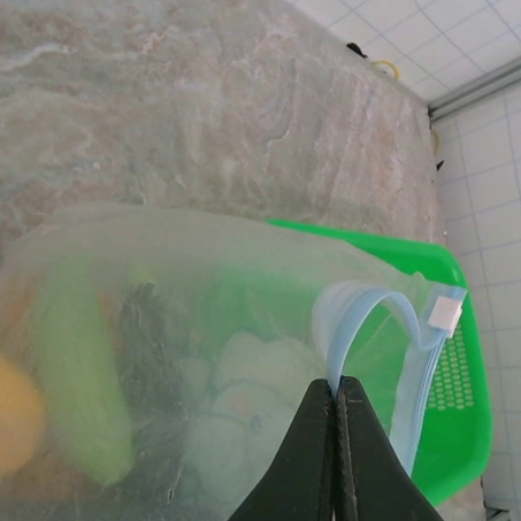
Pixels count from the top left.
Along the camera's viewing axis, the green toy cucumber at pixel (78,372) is 27.7 cm out.
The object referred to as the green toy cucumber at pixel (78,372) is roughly 13.5 cm long.
